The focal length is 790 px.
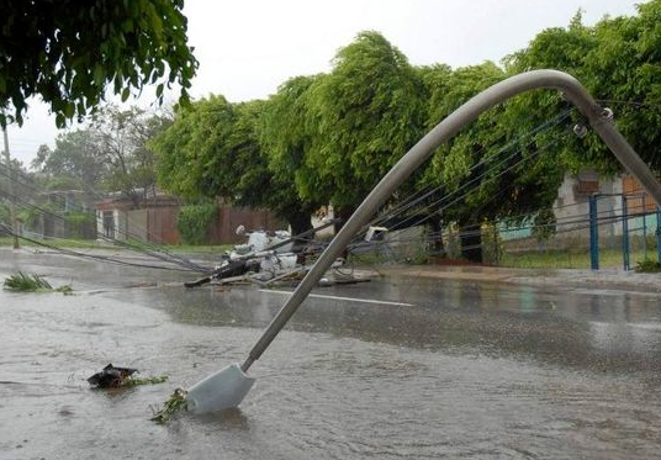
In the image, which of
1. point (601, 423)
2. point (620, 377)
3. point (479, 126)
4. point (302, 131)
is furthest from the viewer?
point (302, 131)

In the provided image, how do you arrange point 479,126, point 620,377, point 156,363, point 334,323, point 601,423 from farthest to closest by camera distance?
point 479,126 > point 334,323 > point 156,363 > point 620,377 > point 601,423

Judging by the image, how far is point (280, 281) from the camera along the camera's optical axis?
55.1 feet

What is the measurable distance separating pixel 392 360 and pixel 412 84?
46.8 ft

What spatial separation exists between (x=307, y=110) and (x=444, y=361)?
15881 mm

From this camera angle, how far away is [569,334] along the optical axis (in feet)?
30.4

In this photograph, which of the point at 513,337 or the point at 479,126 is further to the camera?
the point at 479,126

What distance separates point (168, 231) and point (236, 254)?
101 ft

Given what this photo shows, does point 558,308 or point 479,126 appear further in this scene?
point 479,126

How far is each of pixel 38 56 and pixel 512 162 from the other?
16967 mm

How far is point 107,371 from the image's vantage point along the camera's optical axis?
7.38 meters

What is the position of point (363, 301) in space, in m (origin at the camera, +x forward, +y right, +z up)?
(13.83, 0.58, -1.26)

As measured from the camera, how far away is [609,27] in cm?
1491

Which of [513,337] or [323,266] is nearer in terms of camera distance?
[323,266]

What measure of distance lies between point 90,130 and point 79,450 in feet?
199

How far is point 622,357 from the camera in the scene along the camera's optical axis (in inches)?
305

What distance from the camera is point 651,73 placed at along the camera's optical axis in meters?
13.7

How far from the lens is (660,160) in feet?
50.8

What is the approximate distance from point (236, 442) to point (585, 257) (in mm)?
19374

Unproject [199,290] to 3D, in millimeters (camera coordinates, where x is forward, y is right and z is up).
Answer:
(16507, -2733, -1258)

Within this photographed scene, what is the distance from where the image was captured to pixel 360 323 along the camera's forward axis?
10962 millimetres

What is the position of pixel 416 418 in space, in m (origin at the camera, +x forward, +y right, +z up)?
(5.77, 0.63, -1.38)

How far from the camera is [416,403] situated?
20.4 feet
